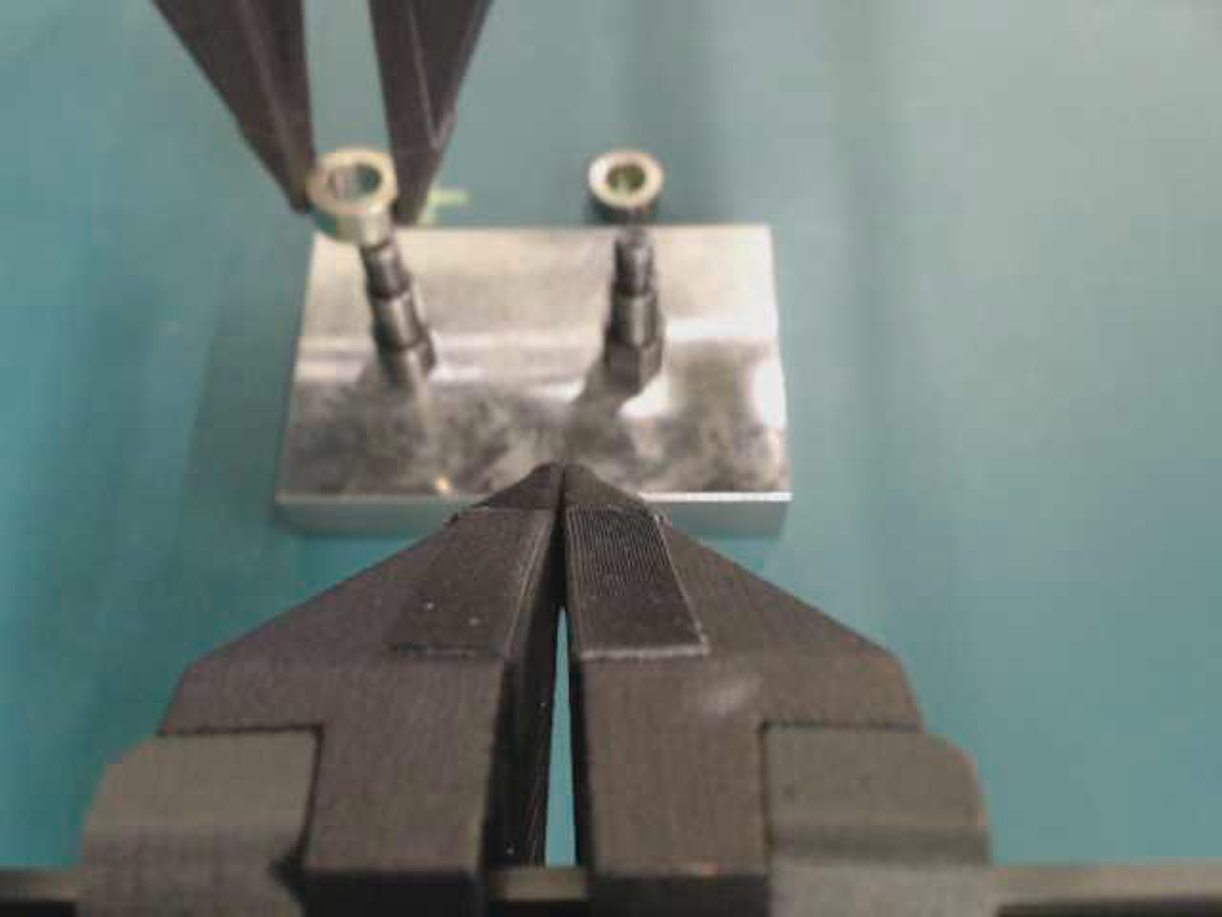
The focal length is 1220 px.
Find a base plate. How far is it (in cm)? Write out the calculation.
Position in the image: (520, 396)
Edges: (293, 379), (781, 379)
Apparent size = 781 - 293 = 488 px
Actual size: about 15.2 cm
Distance = focal length * actual size / apparent size = 1220 * 15.2 / 488 = 38.0 cm
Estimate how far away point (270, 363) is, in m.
0.413
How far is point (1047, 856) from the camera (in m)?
0.326
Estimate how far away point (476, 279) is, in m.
0.397
